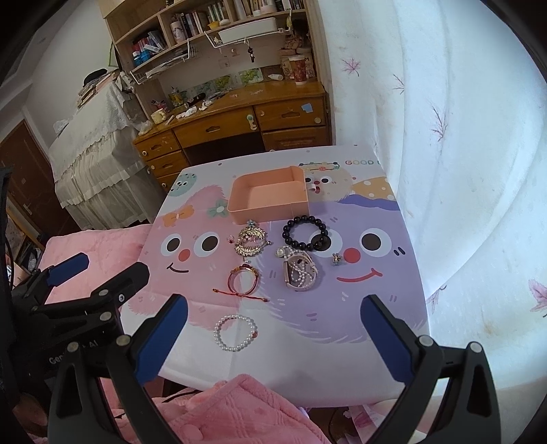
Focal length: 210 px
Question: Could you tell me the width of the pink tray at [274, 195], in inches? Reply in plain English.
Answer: Width-wise, the pink tray at [274, 195] comes in at 7.5 in.

